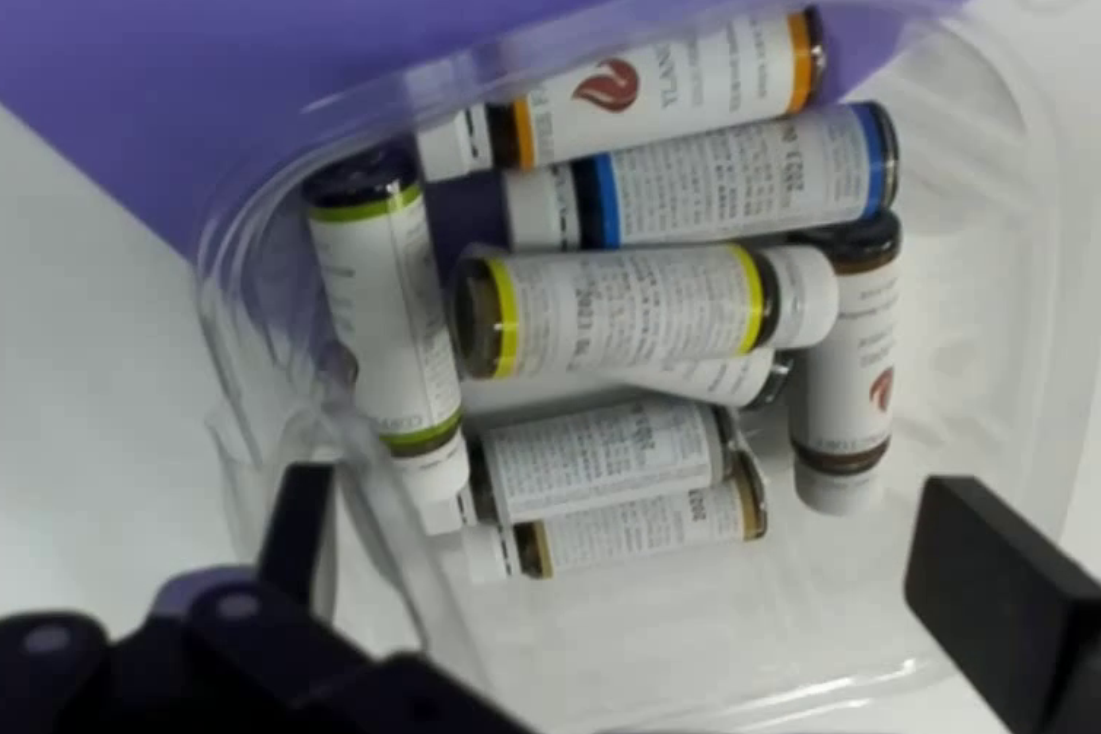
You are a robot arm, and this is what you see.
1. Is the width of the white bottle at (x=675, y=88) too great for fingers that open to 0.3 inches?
Yes
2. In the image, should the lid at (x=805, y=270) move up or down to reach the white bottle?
Up
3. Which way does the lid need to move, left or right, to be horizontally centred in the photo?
Left
